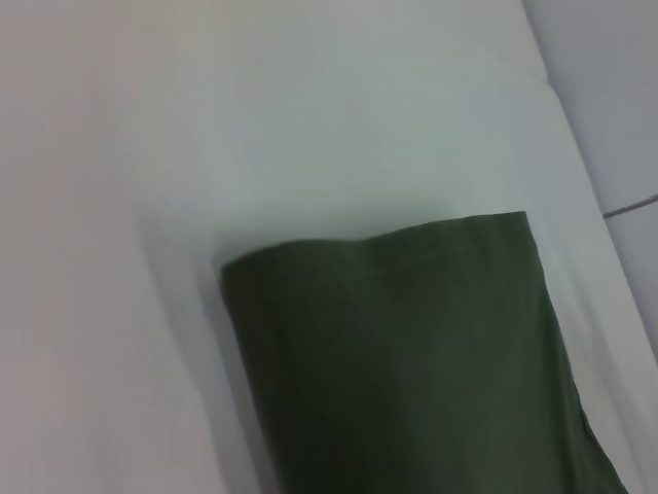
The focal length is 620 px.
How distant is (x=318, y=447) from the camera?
0.21m

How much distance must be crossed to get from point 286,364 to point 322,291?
1.09 inches

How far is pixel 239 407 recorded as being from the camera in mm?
220

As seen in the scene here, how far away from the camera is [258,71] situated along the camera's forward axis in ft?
0.98

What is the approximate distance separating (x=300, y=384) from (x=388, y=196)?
0.562ft

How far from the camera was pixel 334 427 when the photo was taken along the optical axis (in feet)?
0.69

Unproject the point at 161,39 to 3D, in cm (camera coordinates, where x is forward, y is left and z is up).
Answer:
(25.4, 6.4, 8.5)

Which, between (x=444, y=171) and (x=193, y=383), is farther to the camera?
(x=444, y=171)

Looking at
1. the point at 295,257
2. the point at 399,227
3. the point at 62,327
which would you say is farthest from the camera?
the point at 399,227

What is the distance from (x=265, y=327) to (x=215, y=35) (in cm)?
14.4

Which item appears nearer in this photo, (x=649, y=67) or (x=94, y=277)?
(x=94, y=277)

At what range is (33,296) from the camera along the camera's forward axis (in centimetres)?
17.5

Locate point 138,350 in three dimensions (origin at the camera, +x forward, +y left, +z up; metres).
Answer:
(0.196, 0.057, -0.031)

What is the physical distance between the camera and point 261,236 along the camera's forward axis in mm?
260

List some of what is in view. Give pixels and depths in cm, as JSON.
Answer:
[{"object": "shirt", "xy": [411, 361], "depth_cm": 23.0}]

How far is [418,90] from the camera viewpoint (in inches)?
17.61

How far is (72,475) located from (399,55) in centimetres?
35.7

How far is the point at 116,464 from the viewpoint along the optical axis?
17.8 cm
